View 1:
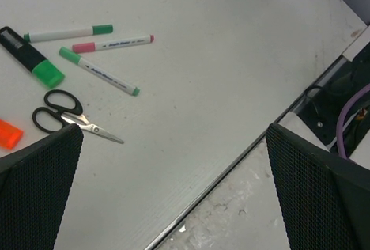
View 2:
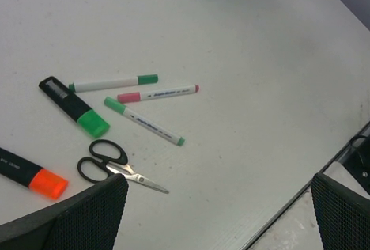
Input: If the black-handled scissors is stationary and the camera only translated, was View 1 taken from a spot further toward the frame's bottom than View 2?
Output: Yes.
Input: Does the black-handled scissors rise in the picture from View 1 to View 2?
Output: No.
